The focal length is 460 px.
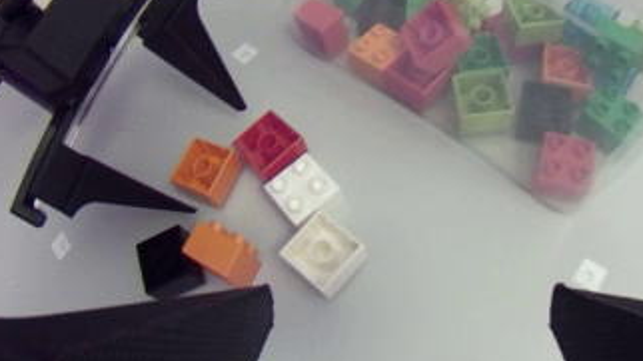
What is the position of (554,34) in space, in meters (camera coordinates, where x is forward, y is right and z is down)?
(0.133, 0.076, -0.050)

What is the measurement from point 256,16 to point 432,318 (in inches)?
10.52

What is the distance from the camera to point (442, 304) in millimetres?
224

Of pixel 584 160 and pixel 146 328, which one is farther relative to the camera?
pixel 584 160

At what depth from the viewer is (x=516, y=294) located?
217 mm

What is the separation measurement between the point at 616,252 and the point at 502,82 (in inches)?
4.93

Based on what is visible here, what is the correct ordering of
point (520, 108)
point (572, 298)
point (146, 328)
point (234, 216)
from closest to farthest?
point (146, 328)
point (572, 298)
point (520, 108)
point (234, 216)

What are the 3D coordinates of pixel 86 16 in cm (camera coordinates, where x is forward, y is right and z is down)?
(15.1, -9.4, -6.1)

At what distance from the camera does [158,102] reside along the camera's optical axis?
0.332 meters

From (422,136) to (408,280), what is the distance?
90 mm

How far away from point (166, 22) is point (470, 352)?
232 millimetres

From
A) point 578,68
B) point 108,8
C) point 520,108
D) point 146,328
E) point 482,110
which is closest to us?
point 146,328

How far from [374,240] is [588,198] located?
0.117m

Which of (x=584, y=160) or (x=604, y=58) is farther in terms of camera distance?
(x=584, y=160)

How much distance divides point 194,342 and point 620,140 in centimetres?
16.0

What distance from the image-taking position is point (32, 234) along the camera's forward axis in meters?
0.304

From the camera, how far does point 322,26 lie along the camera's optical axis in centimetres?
27.2

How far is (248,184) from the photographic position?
0.923 ft

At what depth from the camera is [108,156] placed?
1.045ft

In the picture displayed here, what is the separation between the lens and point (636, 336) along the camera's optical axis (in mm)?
59

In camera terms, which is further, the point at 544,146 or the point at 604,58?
the point at 544,146

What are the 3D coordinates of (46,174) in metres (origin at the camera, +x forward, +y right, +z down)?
(0.191, -0.135, -0.003)

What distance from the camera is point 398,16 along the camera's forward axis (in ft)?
0.657
